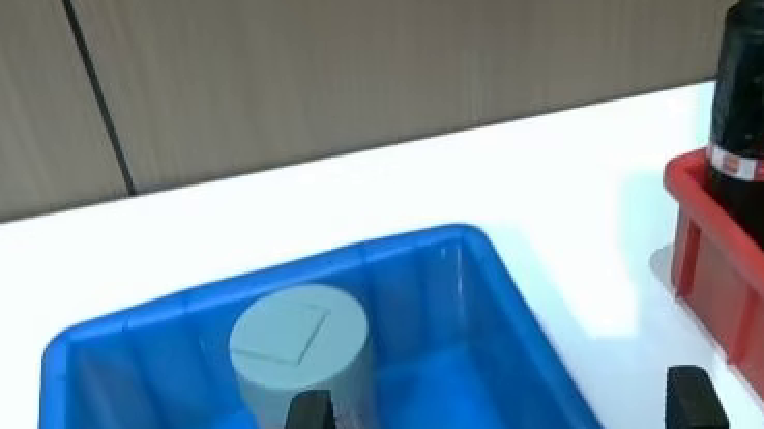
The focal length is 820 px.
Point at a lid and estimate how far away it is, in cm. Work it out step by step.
Pixel: (301, 336)
Endpoints: (234, 366), (368, 338)
Apparent span = sqrt((368 - 234)^2 + (366 - 338)^2) = 137 px
True span ≈ 4.7 cm
Depth = focal length * true span / apparent span = 820 * 4.7 / 137 = 28.1 cm
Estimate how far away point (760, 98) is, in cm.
33.0
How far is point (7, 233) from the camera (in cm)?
47.7
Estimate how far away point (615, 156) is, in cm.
52.7
